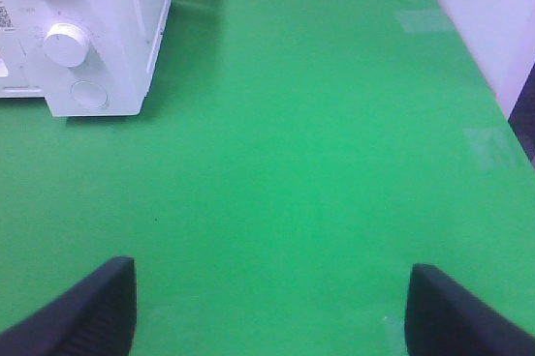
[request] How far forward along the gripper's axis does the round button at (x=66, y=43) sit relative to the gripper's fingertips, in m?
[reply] Something like 0.352 m.
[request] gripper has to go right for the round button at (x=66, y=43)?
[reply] No.
